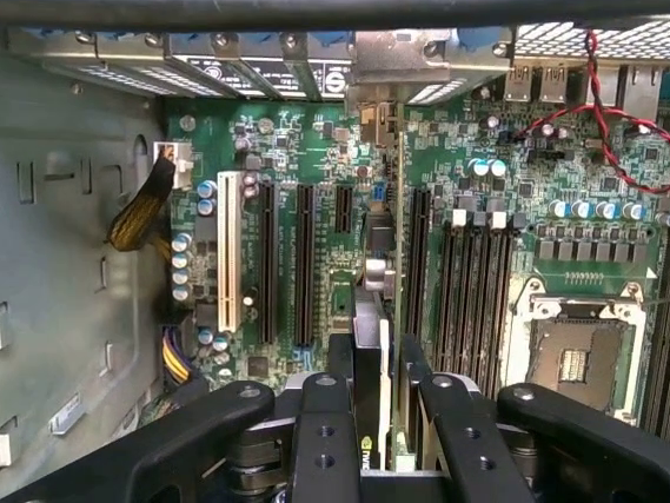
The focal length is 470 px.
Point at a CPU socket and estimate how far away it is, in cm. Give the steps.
Position in the image: (575, 363)
Endpoints: (505, 339), (641, 354)
Size in pixels = √((641 - 505)² + (354 - 339)²) = 137 px
Physical size ≈ 8.0 cm
Depth = focal length · physical size / size in pixels = 470 · 8.0 / 137 = 27.4 cm
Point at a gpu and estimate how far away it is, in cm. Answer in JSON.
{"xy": [373, 292], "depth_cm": 15.9}
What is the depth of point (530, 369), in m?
0.264
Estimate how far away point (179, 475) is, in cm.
8.3
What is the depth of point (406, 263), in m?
0.254
